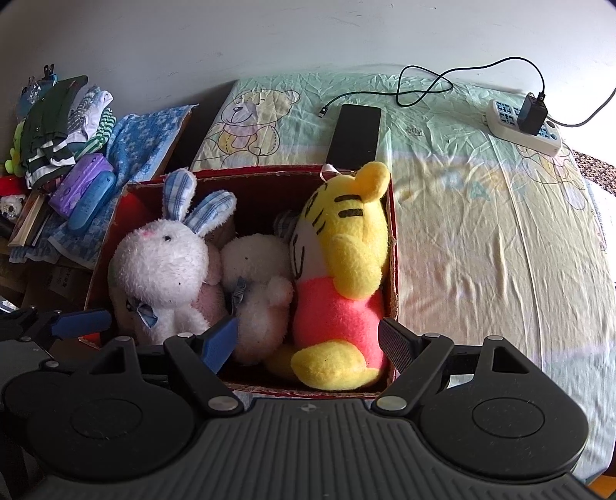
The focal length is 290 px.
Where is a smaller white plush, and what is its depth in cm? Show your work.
Location: (258, 277)
Edge pixels: (251, 235), (266, 357)
Size in pixels = √((266 - 251)² + (357 - 235)²) = 123 px
Actual size ≈ 10.4 cm
Depth = focal length · actual size / size in pixels = 290 · 10.4 / 123 = 24.5 cm
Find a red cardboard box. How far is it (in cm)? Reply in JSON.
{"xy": [394, 246], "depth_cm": 21.4}
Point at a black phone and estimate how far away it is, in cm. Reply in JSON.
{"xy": [354, 133], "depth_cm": 43.8}
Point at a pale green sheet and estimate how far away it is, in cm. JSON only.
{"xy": [481, 231], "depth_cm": 35.1}
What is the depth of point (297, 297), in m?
0.231
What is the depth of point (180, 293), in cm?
19.0
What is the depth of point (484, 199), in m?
0.372
